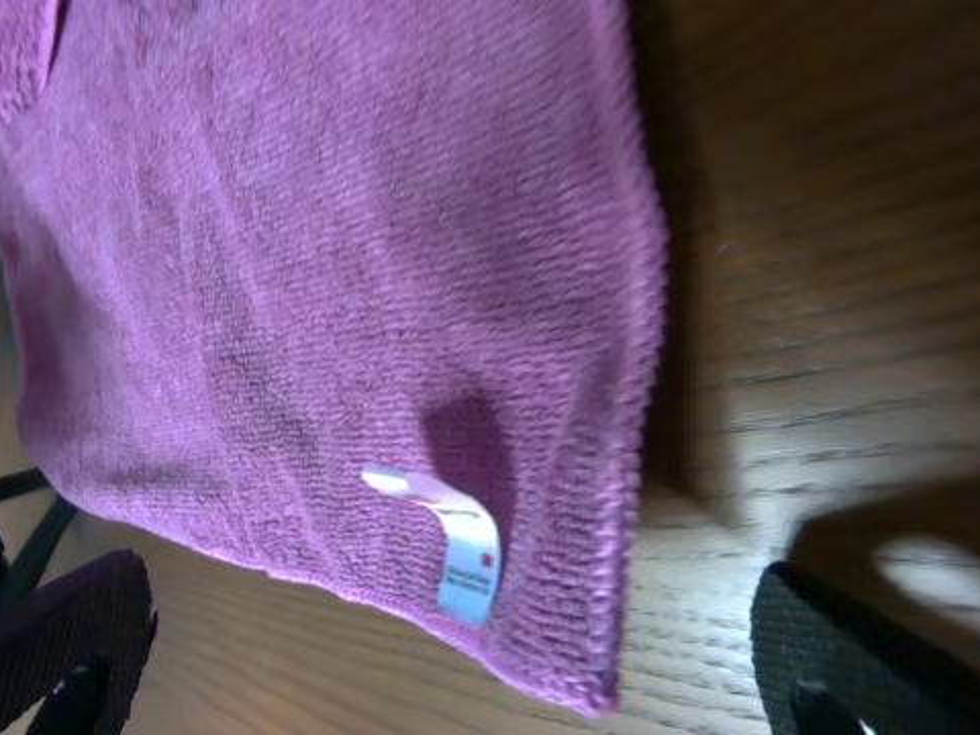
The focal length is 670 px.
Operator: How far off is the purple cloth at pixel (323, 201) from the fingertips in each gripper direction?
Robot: You'd move 2.7cm left, 4.4cm up and 7.2cm forward.
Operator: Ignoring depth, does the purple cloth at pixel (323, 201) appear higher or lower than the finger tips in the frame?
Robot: The purple cloth at pixel (323, 201) is higher in the frame.
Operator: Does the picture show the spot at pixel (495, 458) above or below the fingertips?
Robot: In the picture, the spot at pixel (495, 458) is above the fingertips.
